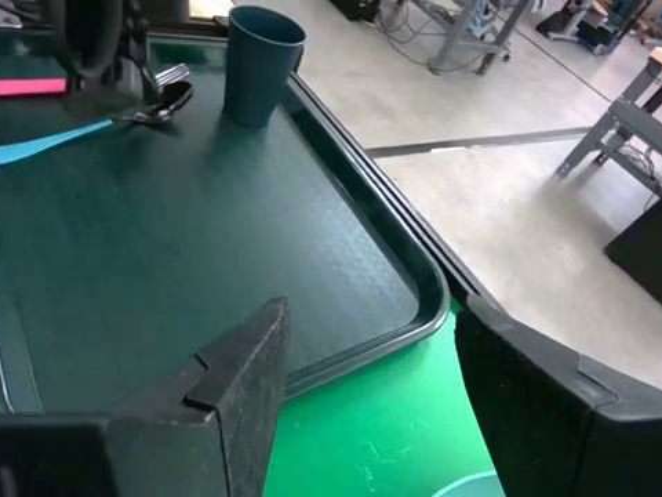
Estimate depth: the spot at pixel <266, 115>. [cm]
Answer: 51.6 centimeters
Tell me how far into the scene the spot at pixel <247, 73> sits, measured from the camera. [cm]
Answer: 46.8 centimeters
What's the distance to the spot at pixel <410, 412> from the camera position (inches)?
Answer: 13.4 inches
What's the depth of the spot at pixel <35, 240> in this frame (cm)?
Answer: 33.1 centimeters
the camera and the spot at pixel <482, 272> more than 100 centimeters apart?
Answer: yes
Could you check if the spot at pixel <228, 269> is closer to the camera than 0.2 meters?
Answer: no
